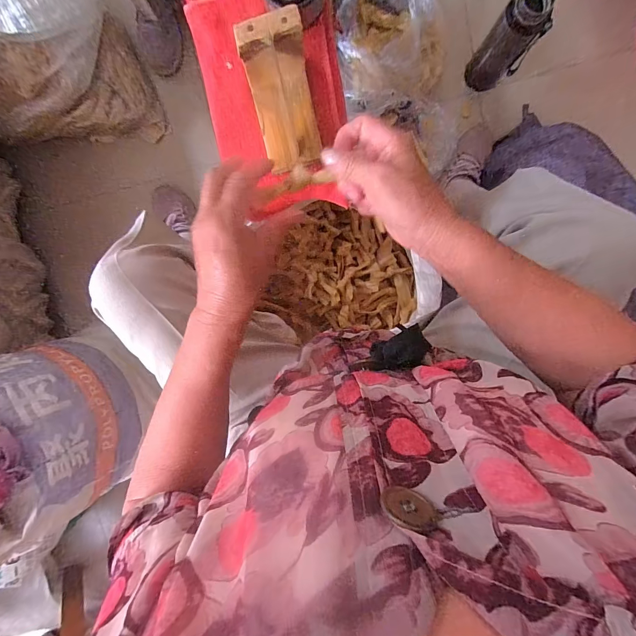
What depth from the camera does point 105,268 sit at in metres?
0.382

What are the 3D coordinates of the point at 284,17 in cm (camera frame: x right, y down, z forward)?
(-2.9, -25.3, 29.1)

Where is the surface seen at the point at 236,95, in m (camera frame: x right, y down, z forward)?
(-0.090, -0.245, 0.374)

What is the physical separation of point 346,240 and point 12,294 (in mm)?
732

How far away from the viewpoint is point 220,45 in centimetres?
36.2

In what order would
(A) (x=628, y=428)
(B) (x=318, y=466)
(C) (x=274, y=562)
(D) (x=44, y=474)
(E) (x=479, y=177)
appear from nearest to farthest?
(C) (x=274, y=562)
(B) (x=318, y=466)
(A) (x=628, y=428)
(D) (x=44, y=474)
(E) (x=479, y=177)

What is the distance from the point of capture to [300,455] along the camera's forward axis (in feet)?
0.716

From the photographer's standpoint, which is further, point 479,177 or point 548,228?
point 479,177

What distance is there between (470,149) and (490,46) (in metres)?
0.168

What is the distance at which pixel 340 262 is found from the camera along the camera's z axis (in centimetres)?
60.9

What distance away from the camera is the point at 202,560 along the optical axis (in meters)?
0.184

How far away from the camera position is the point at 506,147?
2.349 ft

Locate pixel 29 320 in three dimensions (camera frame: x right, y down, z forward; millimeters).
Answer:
(-669, 7, 752)

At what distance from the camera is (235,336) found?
0.292 meters

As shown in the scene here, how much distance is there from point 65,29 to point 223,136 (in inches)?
17.58

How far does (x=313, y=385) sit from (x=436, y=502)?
13.3cm

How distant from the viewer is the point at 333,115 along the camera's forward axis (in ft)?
1.224

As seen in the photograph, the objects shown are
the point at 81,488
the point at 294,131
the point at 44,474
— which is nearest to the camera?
the point at 294,131

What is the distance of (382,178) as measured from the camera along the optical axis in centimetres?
26.9

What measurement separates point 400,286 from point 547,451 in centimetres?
44.2

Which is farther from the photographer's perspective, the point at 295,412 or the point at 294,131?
the point at 294,131

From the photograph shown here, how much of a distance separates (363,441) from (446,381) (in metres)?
0.092
